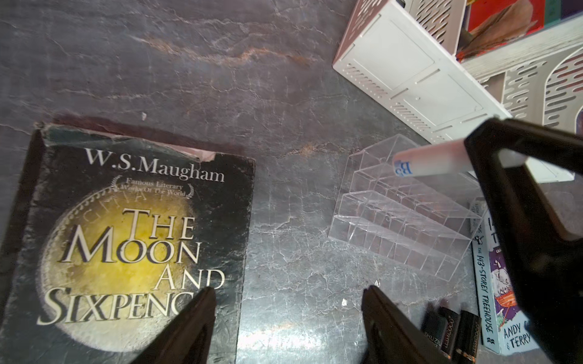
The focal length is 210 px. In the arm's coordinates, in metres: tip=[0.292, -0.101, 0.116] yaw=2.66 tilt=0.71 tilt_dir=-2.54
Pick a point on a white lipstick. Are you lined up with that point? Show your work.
White lipstick: pixel (432, 161)
Going straight down, the gripper lands at: (248, 254)
Error right in the picture ≈ 0.093 m
Error up in the picture ≈ 0.066 m
Picture right, in the arm's axes = (cos(yaw), sin(yaw)) = (cos(2.66), sin(2.66)) = (-0.886, 0.463)
Picture up, in the arm's axes = (-sin(yaw), cos(yaw)) = (-0.463, -0.886)
Move = error right × picture right + error up × picture up = 0.093 × (-0.886, 0.463) + 0.066 × (-0.463, -0.886) = (-0.113, -0.015) m
Goal = tip + move = (0.292, -0.101) + (-0.113, -0.015) = (0.179, -0.116) m
Length of the move = √((-0.113)² + (-0.015)²) = 0.114 m
Lined up (within 0.02 m)? 0.114 ≥ 0.02, so no
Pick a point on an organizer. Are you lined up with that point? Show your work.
Organizer: pixel (394, 233)
Going straight down, the gripper lands at: (248, 254)
Error right in the picture ≈ 0.181 m
Error up in the picture ≈ 0.011 m
Picture right, in the arm's axes = (cos(yaw), sin(yaw)) = (cos(2.66), sin(2.66)) = (-0.886, 0.463)
Picture up, in the arm's axes = (-sin(yaw), cos(yaw)) = (-0.463, -0.886)
Move = error right × picture right + error up × picture up = 0.181 × (-0.886, 0.463) + 0.011 × (-0.463, -0.886) = (-0.165, 0.074) m
Goal = tip + move = (0.292, -0.101) + (-0.165, 0.074) = (0.127, -0.027) m
Length of the move = √((-0.165)² + 0.074²) = 0.181 m
Lined up (within 0.02 m)? 0.181 ≥ 0.02, so no
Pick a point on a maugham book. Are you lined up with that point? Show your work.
Maugham book: pixel (126, 236)
Going straight down, the gripper lands at: (248, 254)
Error right in the picture ≈ -0.090 m
Error up in the picture ≈ 0.021 m
Picture right, in the arm's axes = (cos(yaw), sin(yaw)) = (cos(2.66), sin(2.66)) = (-0.886, 0.463)
Picture up, in the arm's axes = (-sin(yaw), cos(yaw)) = (-0.463, -0.886)
Move = error right × picture right + error up × picture up = -0.090 × (-0.886, 0.463) + 0.021 × (-0.463, -0.886) = (0.070, -0.060) m
Goal = tip + move = (0.292, -0.101) + (0.070, -0.060) = (0.362, -0.161) m
Length of the move = √(0.070² + (-0.060)²) = 0.092 m
Lined up (within 0.02 m)? 0.092 ≥ 0.02, so no
